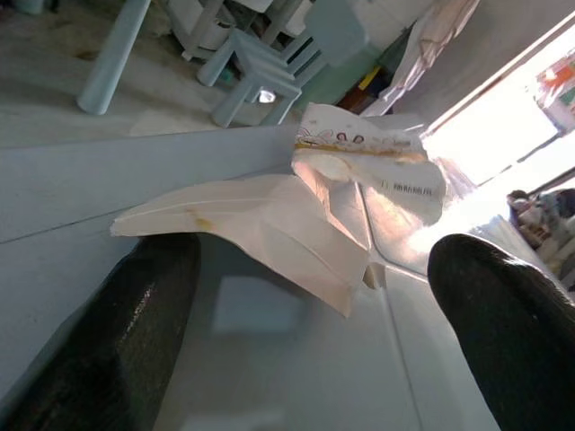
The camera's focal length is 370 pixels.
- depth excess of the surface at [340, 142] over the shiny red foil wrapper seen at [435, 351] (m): can't see any shiny red foil wrapper
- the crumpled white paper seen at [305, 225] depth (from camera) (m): 0.109
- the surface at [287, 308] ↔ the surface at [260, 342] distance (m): 0.016
